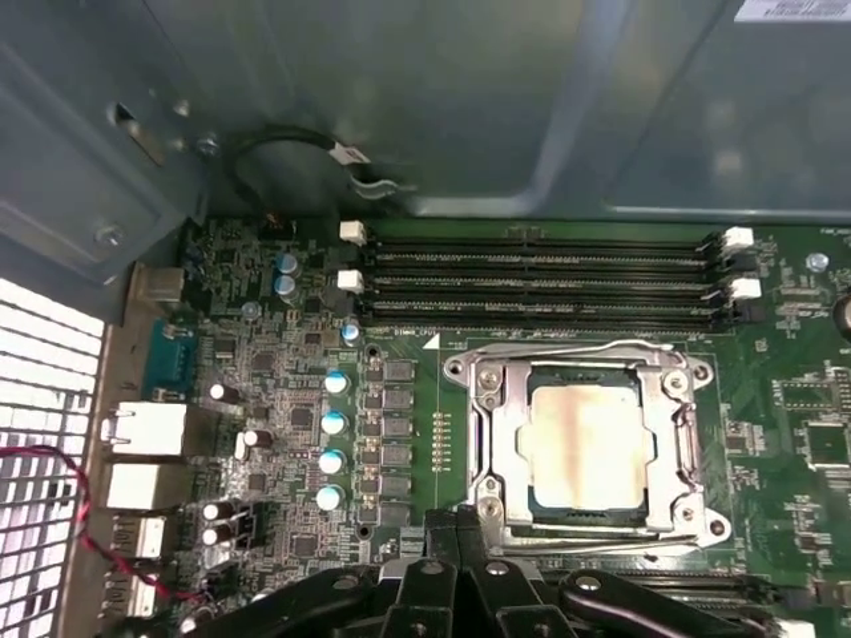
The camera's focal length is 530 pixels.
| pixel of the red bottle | Can't see any red bottle |
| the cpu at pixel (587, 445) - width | 5 cm |
